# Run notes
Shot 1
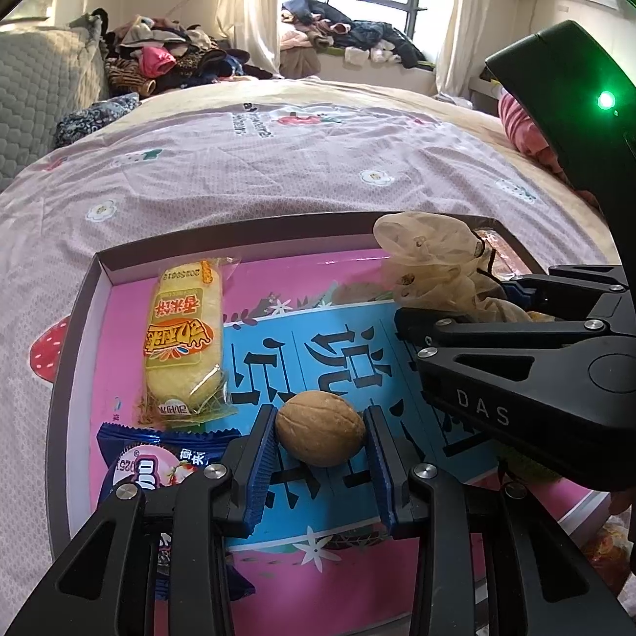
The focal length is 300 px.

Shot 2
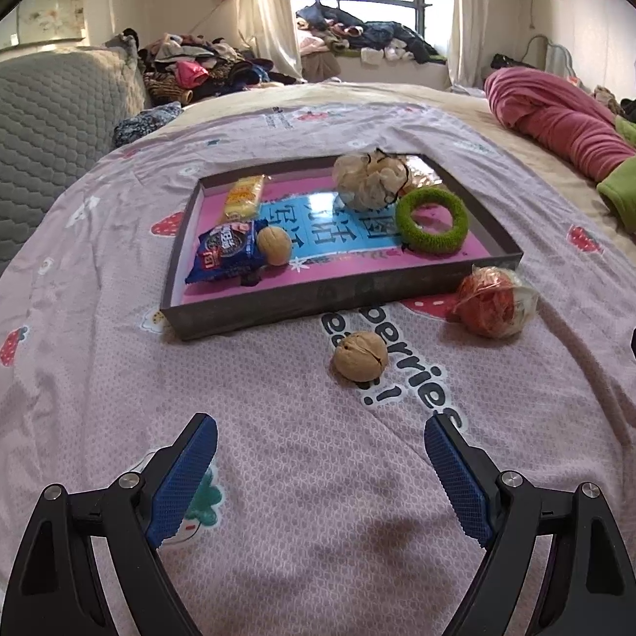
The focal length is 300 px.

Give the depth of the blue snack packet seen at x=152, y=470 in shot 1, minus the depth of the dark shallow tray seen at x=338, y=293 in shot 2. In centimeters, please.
-12.5cm.
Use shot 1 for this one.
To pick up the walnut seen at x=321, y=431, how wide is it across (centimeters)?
3.1cm.
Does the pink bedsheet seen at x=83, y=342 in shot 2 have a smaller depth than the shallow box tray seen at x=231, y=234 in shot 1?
Nope.
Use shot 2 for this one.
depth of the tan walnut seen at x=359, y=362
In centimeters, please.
17.6cm.
